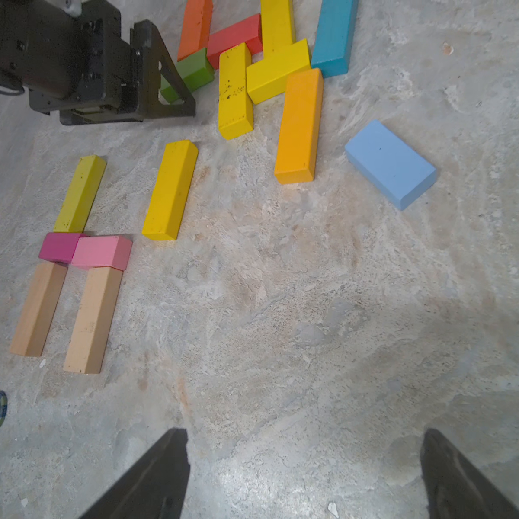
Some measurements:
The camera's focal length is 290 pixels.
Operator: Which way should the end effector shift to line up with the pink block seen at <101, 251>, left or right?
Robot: left
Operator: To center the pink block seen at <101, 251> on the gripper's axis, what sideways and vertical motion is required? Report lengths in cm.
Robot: 19.6cm to the left; 2.0cm down
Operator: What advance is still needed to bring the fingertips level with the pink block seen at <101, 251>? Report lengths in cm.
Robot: around 19.9cm
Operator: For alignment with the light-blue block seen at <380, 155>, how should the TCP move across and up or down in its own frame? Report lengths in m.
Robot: 0.053m to the right; 0.066m up
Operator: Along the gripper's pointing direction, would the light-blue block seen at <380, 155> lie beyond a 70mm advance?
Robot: yes
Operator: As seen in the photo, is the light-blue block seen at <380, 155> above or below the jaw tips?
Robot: above
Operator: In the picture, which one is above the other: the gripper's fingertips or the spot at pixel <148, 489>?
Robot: the gripper's fingertips
